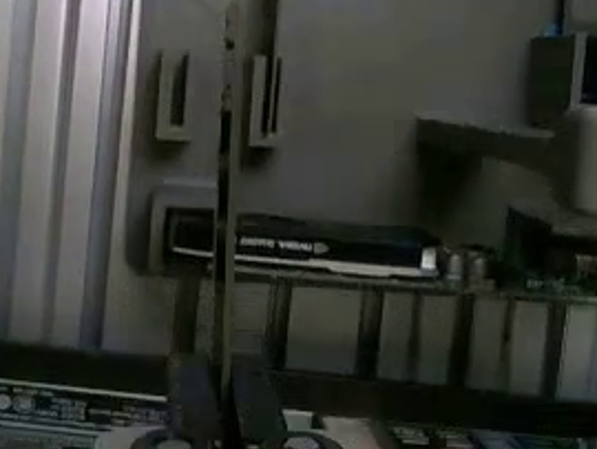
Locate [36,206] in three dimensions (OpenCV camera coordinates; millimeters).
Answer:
(-109, -7, 352)

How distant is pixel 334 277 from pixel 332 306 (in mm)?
88

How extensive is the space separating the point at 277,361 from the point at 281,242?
4.04 inches

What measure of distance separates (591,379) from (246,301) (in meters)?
0.153

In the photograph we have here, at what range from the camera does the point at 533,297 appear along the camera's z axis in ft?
1.025

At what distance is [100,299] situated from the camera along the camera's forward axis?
0.363 m

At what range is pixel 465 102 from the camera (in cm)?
37.2

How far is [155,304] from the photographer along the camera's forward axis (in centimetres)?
36.8

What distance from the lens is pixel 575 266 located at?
0.332 metres

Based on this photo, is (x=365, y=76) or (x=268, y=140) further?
(x=365, y=76)

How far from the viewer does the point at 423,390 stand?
38.0cm

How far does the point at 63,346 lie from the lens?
36.2 cm

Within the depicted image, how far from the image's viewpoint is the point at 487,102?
0.373 meters

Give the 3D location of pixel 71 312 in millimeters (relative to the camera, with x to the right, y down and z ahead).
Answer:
(-95, 37, 361)

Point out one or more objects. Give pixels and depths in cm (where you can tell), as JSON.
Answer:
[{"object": "ram", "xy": [228, 186]}, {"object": "grey fixture tray", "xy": [323, 7], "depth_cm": 35.5}]
